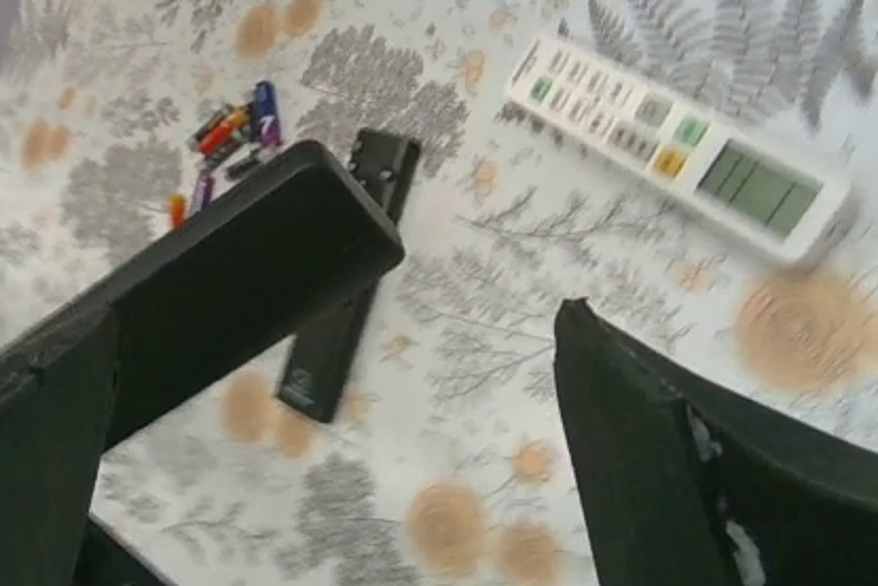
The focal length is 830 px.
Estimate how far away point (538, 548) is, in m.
0.34
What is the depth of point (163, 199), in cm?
56.8
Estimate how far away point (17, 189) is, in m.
0.72
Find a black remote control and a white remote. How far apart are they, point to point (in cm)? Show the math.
Black remote control: pixel (381, 163), depth ≈ 42.4 cm
White remote: pixel (762, 191), depth ≈ 29.3 cm
Gap across the image ≈ 13.1 cm
Depth gap = 42.4 − 29.3 = 13.1 cm
Distance = √(gap across the image² + depth gap²) = √(13.1² + 13.1²) = 18.5 cm
